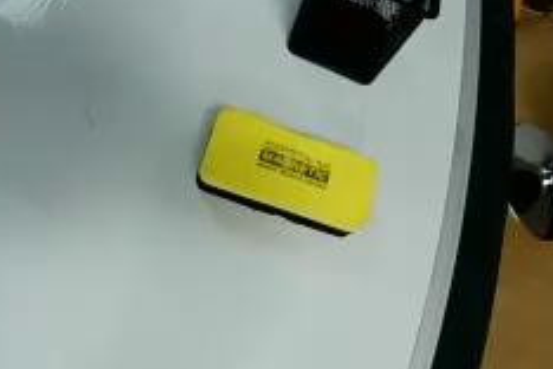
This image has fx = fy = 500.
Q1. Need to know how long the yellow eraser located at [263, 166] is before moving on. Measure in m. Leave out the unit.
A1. 0.108

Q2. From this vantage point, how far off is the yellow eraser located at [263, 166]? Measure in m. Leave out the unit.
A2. 0.299

